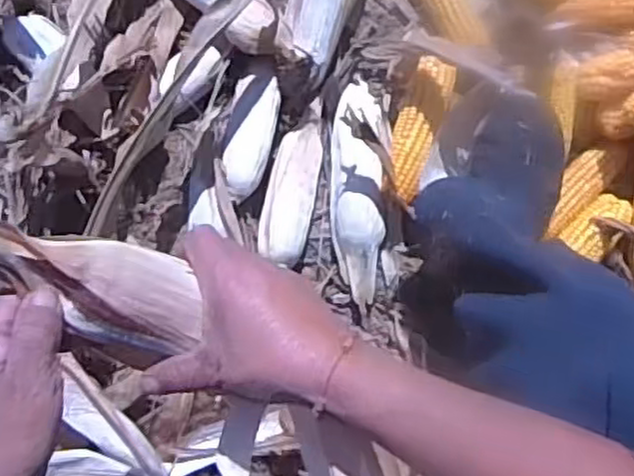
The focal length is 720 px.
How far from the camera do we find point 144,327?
1.308 ft

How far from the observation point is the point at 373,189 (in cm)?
82.0

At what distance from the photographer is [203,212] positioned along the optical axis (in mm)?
825

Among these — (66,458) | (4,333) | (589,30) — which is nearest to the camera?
(4,333)

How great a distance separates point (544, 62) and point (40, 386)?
66.2 cm

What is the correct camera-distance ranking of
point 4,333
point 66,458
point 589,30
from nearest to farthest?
1. point 4,333
2. point 66,458
3. point 589,30

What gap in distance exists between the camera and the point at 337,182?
831 mm

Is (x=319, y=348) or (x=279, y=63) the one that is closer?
(x=319, y=348)

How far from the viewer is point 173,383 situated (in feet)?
1.359

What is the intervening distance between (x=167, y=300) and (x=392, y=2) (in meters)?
0.580

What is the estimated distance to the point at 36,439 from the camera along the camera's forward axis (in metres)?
0.354

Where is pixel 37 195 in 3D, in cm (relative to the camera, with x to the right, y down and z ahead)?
(-31.2, -4.7, 79.6)

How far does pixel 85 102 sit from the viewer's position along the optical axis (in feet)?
2.662

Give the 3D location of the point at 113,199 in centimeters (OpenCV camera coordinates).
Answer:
(-20.2, -3.8, 71.0)

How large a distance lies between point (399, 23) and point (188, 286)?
21.98 inches

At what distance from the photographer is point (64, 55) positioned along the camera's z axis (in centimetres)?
73.5

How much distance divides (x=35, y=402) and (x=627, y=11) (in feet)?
2.325

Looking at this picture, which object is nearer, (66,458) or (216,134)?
(66,458)

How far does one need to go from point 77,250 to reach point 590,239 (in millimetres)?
586

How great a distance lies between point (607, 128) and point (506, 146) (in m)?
0.116

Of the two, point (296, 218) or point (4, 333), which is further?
point (296, 218)

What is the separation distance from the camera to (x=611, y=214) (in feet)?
2.611

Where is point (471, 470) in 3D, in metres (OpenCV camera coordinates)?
(0.074, 0.111, 0.359)
